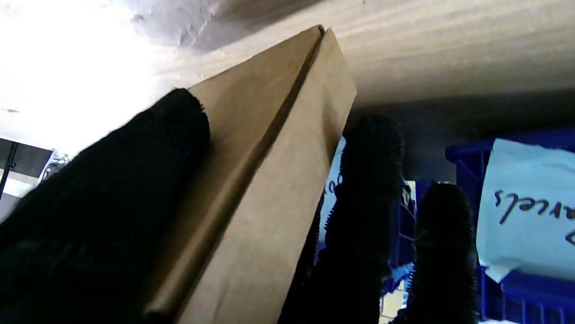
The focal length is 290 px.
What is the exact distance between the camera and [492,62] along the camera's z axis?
16.2cm

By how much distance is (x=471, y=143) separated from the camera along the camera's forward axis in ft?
0.789

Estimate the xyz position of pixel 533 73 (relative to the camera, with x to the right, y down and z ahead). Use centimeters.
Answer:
(13.7, -4.9, 16.7)

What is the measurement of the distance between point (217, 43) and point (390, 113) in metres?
0.146

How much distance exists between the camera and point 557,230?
0.657 ft

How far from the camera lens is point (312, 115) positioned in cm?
10.7

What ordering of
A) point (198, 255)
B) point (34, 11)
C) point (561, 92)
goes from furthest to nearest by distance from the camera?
point (561, 92) → point (34, 11) → point (198, 255)

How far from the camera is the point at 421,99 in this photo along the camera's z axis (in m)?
0.210

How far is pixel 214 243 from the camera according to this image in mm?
72

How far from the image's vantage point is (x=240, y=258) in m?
0.077

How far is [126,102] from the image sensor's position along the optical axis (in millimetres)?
283

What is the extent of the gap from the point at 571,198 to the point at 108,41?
0.321 metres

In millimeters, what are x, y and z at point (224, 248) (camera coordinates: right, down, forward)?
(-16, 22, 72)

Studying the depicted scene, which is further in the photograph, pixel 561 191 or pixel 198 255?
pixel 561 191

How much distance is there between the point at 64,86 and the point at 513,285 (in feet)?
1.311

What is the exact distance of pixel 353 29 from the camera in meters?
0.150

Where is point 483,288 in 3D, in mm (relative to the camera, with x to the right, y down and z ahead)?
(142, 92, 213)

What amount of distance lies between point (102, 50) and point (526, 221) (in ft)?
1.049

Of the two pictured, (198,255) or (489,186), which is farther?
(489,186)

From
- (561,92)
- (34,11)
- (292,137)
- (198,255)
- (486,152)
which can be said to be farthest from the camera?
(486,152)

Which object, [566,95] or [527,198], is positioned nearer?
[566,95]

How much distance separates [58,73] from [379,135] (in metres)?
0.269

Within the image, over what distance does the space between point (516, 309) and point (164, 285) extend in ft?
0.790
